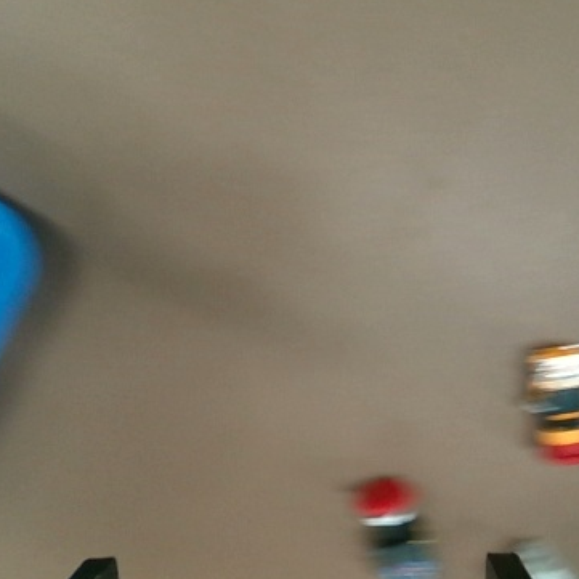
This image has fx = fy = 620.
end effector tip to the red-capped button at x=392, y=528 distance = 28.9cm
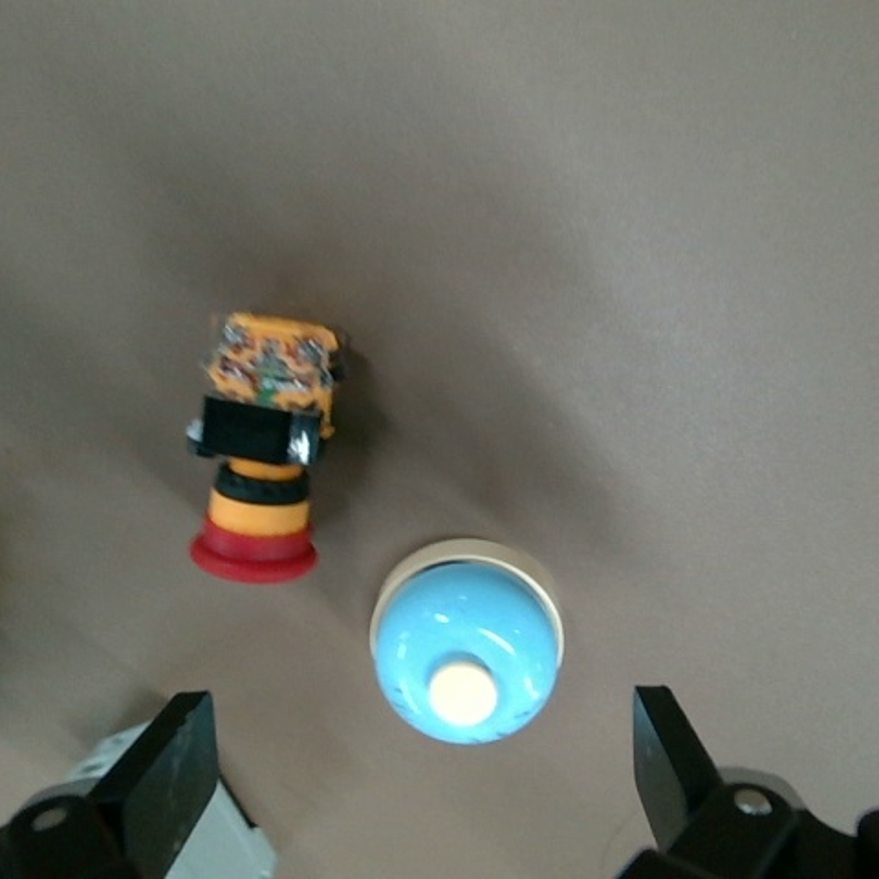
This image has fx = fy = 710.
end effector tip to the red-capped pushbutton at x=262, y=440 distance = 8.6cm
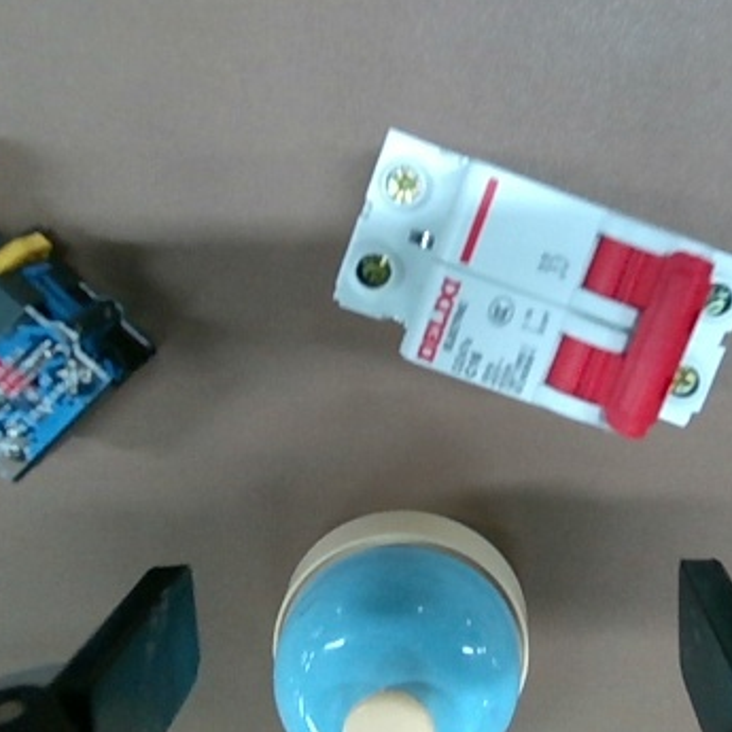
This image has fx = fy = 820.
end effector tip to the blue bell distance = 2.9cm
